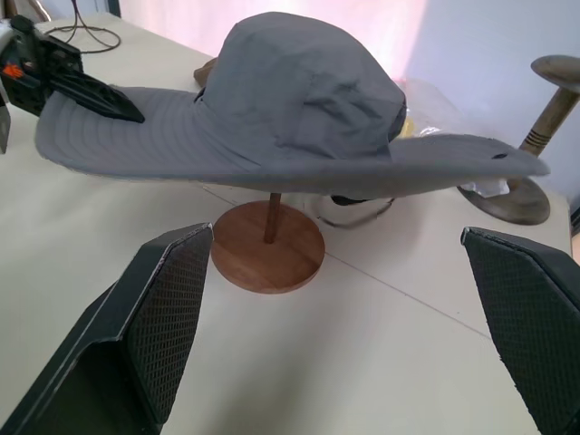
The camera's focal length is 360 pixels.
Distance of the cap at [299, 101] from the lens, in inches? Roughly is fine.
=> Approx. 10 inches
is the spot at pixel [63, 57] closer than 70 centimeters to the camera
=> Yes
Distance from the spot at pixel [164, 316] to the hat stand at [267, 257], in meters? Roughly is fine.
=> Approx. 0.32 meters
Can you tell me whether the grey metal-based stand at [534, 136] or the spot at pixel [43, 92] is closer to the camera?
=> The spot at pixel [43, 92]
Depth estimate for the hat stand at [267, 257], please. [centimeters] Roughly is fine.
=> Approx. 39 centimeters
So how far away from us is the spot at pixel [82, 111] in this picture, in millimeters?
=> Approx. 315 millimeters
